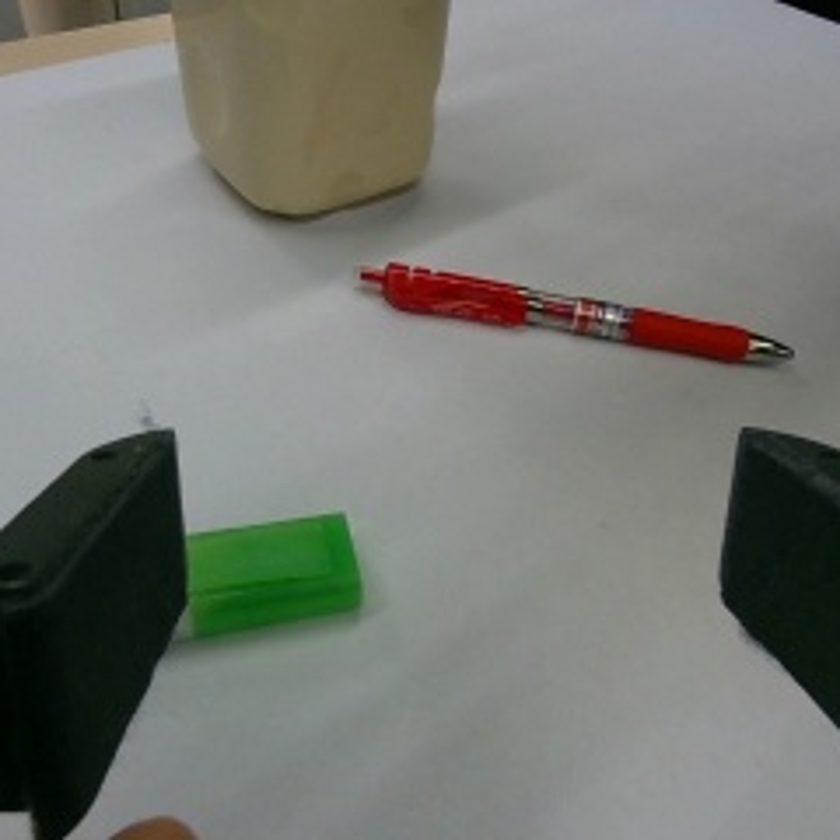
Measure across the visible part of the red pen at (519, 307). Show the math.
Physical size ≈ 14.5 cm
Edge pixels: (367, 281), (791, 356)
Size in the image = √((791 - 367)² + (356 - 281)²) = 431 px
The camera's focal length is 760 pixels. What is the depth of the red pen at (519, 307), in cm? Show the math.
Distance from the camera = focal length · physical size / size in the image = 760 · 14.5 / 431 = 25.6 cm
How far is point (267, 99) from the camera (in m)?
0.257
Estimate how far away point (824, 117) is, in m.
0.407
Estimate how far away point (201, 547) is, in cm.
17.8
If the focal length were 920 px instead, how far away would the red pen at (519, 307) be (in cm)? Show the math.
Distance from the camera = focal length · physical size / size in the image = 920 · 14.5 / 431 = 31.0 cm
